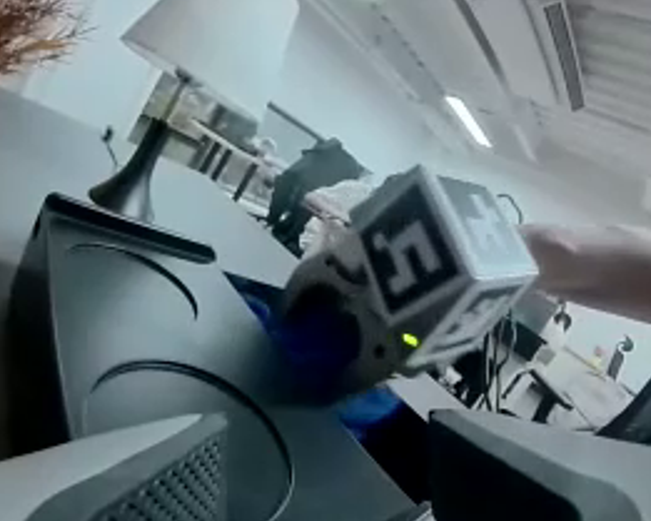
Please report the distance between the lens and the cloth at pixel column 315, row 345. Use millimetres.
Roughly 272 millimetres.
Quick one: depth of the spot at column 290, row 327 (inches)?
Close to 11.3 inches.
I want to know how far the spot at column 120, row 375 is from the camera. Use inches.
5.4 inches, roughly.
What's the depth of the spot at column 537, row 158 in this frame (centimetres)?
Around 433.4 centimetres.
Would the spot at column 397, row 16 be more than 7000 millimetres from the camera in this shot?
No
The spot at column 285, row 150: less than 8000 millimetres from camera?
Yes
